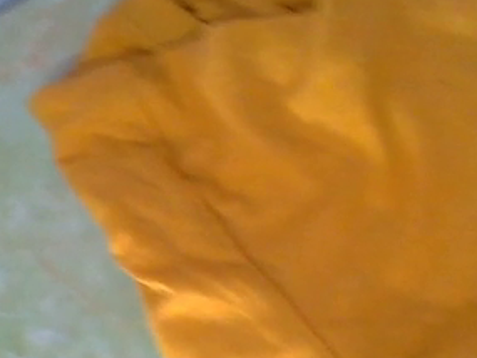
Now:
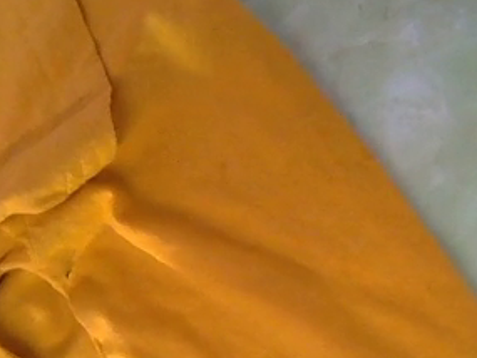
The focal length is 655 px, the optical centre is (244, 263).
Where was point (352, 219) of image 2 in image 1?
out of view
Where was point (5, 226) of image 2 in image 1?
out of view
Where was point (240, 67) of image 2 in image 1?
out of view
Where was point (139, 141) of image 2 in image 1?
out of view
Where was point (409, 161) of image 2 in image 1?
out of view
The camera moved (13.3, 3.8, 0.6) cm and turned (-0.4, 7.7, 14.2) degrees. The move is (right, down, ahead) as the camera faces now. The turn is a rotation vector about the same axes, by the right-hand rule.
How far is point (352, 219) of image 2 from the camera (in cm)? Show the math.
In image 1: out of view, so can't triangulate
Depth ≈ 21.5 cm
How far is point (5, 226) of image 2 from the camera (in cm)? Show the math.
In image 1: out of view, so can't triangulate
Depth ≈ 22.5 cm
